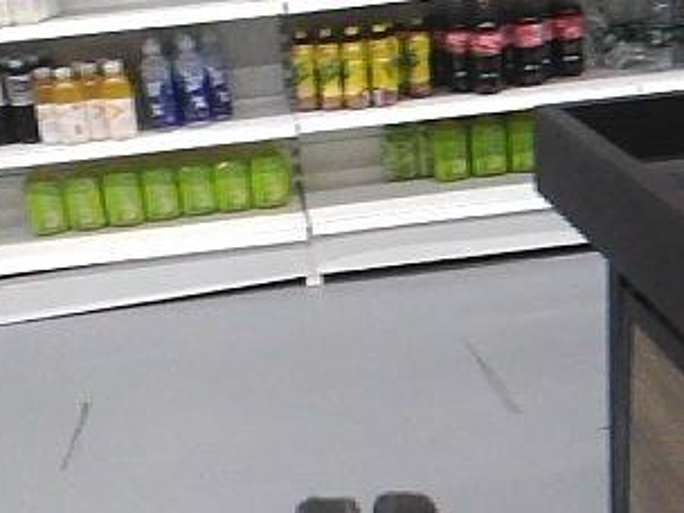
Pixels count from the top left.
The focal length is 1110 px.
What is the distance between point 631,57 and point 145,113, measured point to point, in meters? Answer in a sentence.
Between point 631,57 and point 145,113, the distance is 1.29 m.
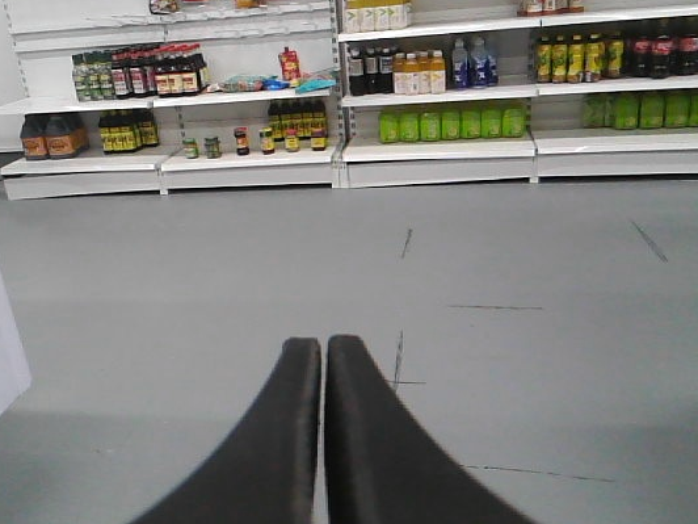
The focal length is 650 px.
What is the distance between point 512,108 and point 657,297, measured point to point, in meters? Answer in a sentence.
Between point 512,108 and point 657,297, the distance is 1.34 m.
